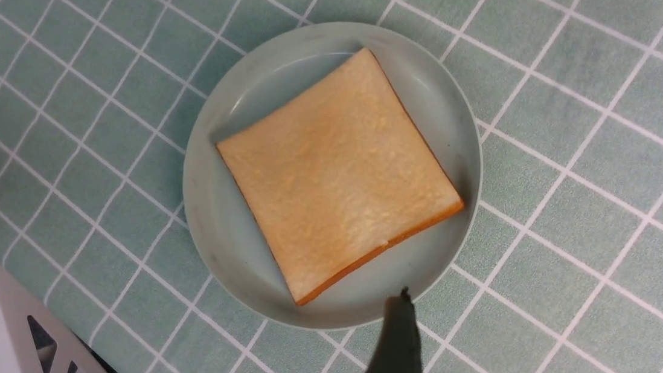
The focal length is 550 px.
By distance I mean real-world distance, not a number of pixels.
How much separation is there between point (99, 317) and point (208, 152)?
141 mm

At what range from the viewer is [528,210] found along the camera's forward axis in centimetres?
31.0

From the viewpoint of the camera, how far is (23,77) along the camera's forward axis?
0.44 m

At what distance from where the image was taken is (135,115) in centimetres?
40.2

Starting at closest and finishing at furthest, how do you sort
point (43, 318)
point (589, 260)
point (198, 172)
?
point (589, 260), point (198, 172), point (43, 318)

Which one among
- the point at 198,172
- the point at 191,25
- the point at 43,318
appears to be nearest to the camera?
the point at 198,172

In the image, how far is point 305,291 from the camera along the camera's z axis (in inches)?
12.39

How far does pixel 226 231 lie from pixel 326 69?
12.2cm

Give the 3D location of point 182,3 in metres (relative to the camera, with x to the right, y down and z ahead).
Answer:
(-0.109, -0.133, 0.406)

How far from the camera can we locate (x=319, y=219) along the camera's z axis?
1.041 feet

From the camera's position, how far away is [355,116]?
1.049ft

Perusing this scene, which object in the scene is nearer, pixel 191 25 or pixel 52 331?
pixel 191 25

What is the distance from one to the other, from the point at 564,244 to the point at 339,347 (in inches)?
5.63

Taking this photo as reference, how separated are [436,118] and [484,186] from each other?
0.05 meters

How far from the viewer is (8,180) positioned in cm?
42.9

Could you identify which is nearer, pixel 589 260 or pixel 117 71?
pixel 589 260

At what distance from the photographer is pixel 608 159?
0.30 meters

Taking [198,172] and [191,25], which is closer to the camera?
[198,172]

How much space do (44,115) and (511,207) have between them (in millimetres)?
350

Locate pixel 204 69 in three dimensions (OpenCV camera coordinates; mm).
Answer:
(-89, -83, 391)

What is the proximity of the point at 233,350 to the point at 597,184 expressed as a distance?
238 mm

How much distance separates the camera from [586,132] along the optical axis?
1.010 feet

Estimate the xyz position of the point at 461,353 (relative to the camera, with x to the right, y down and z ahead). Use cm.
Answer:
(7.3, 9.5, 30.7)
